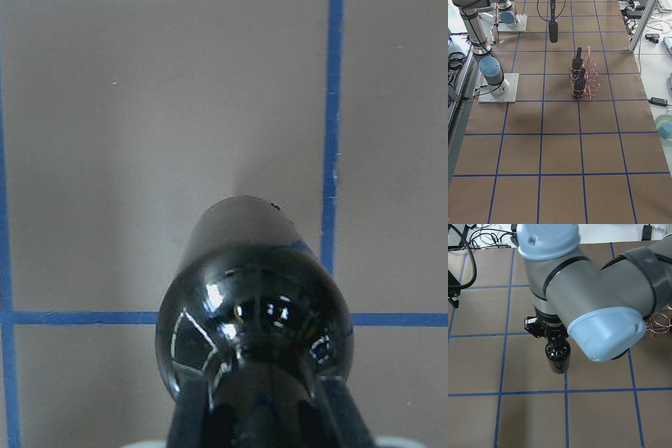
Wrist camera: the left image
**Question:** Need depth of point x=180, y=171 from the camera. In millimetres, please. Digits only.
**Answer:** 433

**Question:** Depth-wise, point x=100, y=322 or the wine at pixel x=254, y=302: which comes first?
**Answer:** wine at pixel x=254, y=302

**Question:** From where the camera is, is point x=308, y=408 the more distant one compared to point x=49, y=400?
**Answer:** No.

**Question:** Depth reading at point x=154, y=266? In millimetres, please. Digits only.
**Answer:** 450

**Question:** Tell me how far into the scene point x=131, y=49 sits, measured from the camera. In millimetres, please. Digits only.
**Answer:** 417

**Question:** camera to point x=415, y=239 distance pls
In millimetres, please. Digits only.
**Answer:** 437

